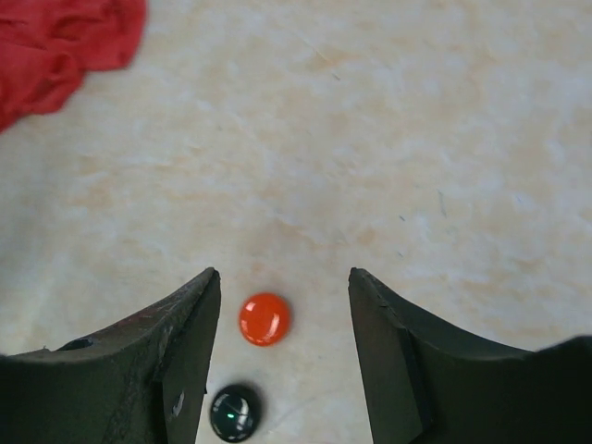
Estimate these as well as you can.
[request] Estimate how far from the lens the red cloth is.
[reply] about 47.9 cm
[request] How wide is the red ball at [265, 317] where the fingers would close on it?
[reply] about 4.7 cm
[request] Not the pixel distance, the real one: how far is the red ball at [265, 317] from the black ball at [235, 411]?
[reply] about 8.4 cm
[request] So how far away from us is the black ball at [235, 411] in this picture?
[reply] about 31.6 cm
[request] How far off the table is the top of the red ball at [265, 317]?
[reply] about 2.0 cm
